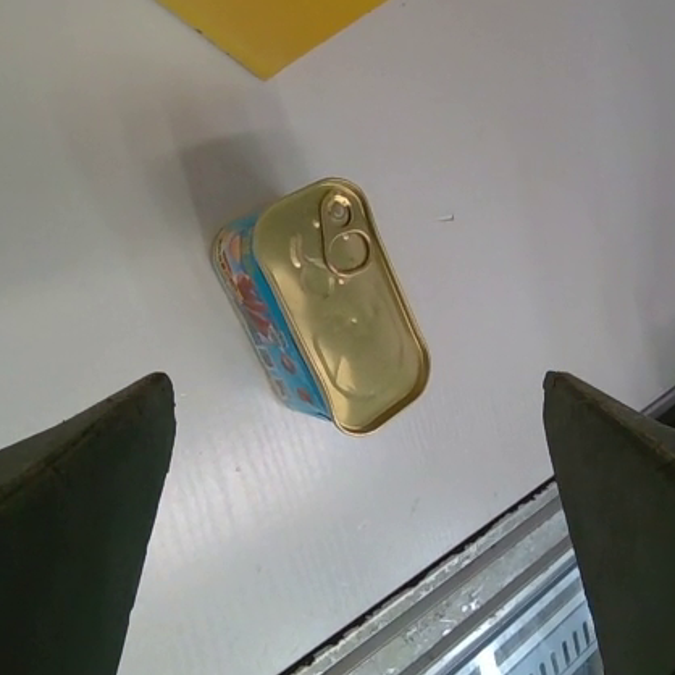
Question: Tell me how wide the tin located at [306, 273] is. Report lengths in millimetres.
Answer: roughly 67 mm

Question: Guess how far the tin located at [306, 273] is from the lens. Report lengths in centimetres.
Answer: roughly 24.2 cm

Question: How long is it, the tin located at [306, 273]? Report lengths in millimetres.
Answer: roughly 99 mm

